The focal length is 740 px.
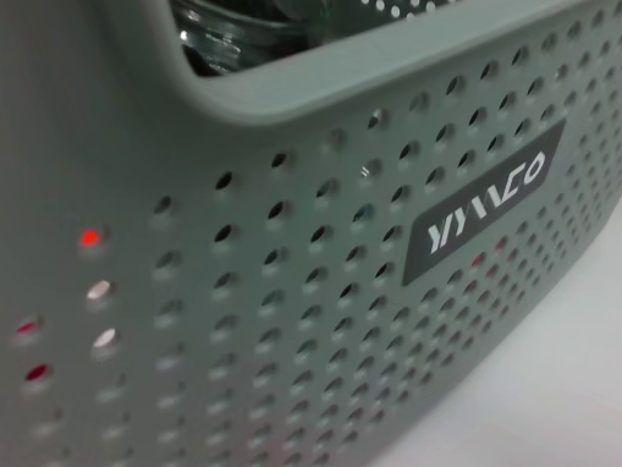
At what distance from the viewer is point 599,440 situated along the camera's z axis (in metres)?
0.252

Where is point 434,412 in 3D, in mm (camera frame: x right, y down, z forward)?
(41, 60, 252)

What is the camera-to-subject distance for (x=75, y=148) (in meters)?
0.086

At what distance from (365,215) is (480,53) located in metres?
0.036

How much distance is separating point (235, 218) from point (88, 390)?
0.112 feet

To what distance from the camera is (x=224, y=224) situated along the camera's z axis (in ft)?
0.368

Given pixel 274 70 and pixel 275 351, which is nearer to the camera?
pixel 274 70

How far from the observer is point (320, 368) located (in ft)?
0.530

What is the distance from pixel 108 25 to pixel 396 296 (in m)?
0.104

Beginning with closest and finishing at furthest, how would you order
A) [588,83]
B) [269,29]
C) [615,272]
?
[588,83], [269,29], [615,272]

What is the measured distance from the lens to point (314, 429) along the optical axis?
178 mm

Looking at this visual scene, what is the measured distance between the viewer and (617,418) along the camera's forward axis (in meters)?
0.260

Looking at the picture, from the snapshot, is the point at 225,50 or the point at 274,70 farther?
the point at 225,50

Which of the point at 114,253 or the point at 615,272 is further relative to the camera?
the point at 615,272

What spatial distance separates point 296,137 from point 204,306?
0.104ft

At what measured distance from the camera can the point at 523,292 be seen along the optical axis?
245mm

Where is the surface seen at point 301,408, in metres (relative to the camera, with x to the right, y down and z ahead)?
(-0.002, 0.039, 0.167)

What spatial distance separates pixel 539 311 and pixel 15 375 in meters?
0.235

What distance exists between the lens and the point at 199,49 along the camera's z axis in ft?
0.847

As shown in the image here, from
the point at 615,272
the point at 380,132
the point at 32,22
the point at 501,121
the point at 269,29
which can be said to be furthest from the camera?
the point at 615,272

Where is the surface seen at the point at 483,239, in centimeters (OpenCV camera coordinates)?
(4.3, 0.1, 18.5)

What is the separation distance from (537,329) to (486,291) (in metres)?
0.089

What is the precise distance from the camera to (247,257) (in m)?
0.121
